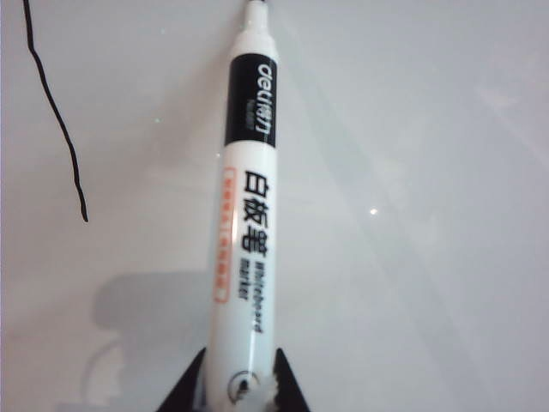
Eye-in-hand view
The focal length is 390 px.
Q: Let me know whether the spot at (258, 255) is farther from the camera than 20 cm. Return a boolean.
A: False
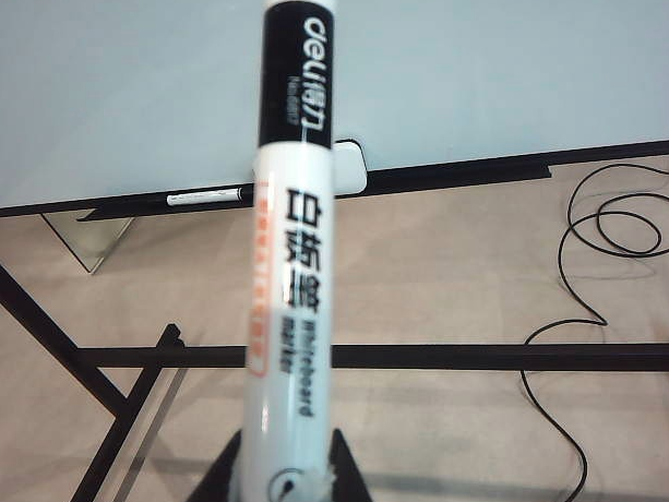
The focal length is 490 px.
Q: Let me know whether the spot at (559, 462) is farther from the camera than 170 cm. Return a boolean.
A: False
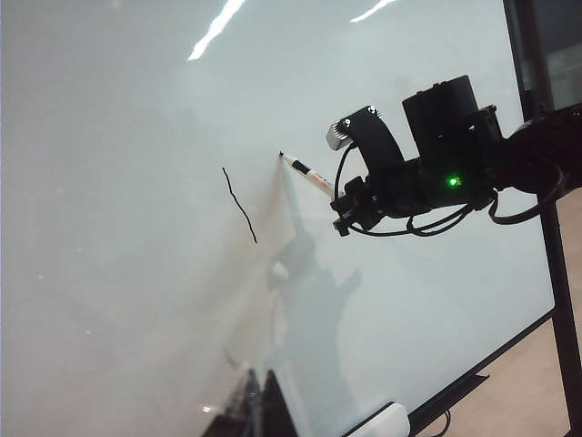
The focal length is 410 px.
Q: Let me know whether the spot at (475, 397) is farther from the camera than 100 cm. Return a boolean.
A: True
